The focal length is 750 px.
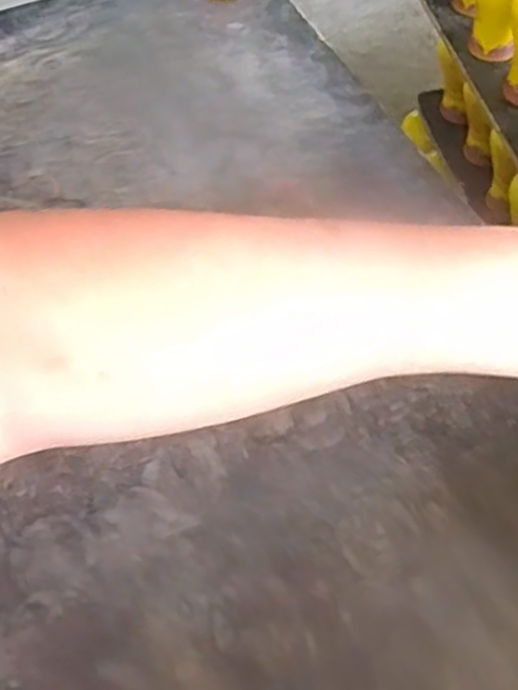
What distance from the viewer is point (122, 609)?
1.517 feet

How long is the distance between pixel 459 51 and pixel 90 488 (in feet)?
3.022

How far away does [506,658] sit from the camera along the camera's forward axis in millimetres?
430

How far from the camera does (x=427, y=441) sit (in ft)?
1.685

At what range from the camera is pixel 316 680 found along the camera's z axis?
0.436 m

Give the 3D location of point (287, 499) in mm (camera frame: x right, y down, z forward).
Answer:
(19, 99, 494)

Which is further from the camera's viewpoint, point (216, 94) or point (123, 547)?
point (216, 94)

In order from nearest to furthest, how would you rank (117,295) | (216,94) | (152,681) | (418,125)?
(117,295) < (152,681) < (216,94) < (418,125)

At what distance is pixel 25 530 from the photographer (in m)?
0.489

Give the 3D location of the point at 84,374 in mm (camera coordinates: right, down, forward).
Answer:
(-60, 10, 261)

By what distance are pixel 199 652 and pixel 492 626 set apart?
0.169m

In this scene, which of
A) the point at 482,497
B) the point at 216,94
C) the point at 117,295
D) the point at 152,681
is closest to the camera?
the point at 117,295

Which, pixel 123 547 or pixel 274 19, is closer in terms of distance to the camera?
pixel 123 547

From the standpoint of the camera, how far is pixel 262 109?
2.292 feet

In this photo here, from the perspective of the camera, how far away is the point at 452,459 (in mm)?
505

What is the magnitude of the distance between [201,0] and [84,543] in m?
0.587

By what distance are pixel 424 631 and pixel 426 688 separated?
0.029 m

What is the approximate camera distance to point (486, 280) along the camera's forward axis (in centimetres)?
26.4

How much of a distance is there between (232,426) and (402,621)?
16.6 cm

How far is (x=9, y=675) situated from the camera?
44.5 centimetres

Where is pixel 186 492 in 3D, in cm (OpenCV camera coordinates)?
(-4.8, 9.6, 50.1)

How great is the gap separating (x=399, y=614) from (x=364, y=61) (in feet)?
5.853

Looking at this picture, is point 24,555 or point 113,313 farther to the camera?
point 24,555
